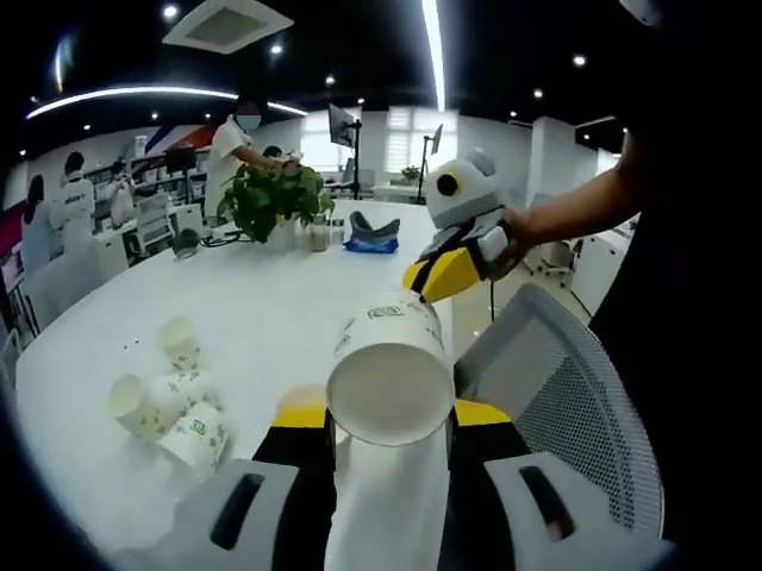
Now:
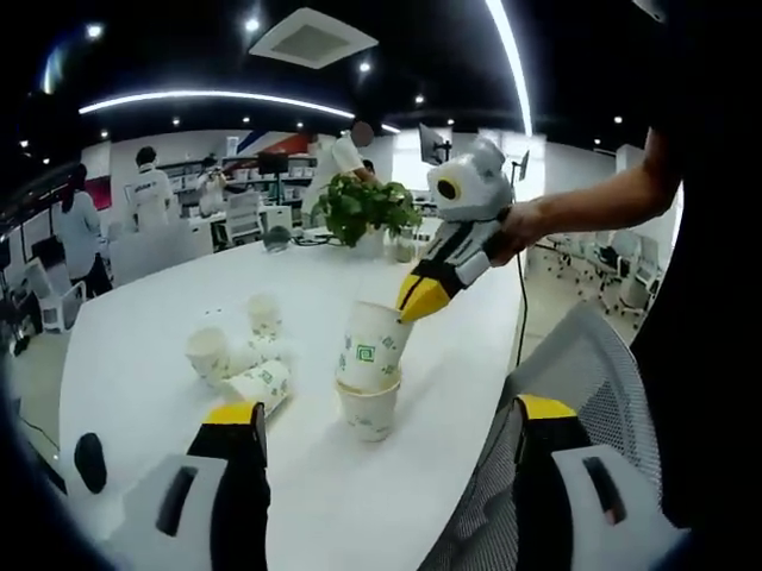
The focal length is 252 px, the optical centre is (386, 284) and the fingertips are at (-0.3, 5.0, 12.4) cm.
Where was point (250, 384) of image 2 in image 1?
[184, 441]
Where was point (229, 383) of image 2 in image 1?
[161, 444]
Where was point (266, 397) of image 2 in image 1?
[205, 452]
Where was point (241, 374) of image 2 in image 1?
[173, 428]
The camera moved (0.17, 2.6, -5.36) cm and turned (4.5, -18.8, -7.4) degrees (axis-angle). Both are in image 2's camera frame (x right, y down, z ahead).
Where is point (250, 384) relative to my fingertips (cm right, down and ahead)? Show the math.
Match in image 1: (184, 441)
Lens distortion: too large to triangulate
Depth: about 24.9 cm
Right of the camera: about -16.1 cm
Down from the camera: about 11.9 cm
Offset = (right, down, depth) - fingertips = (-16.1, 11.9, 24.9) - (-0.3, 5.0, 12.4) = (-15.8, 6.9, 12.5) cm
Between the fingers? no
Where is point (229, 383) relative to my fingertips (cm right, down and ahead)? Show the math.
Match in image 1: (161, 444)
Lens distortion: too large to triangulate
Depth: about 23.4 cm
Right of the camera: about -18.3 cm
Down from the camera: about 11.5 cm
Offset = (right, down, depth) - fingertips = (-18.3, 11.5, 23.4) - (-0.3, 5.0, 12.4) = (-18.0, 6.5, 11.0) cm
Between the fingers? no
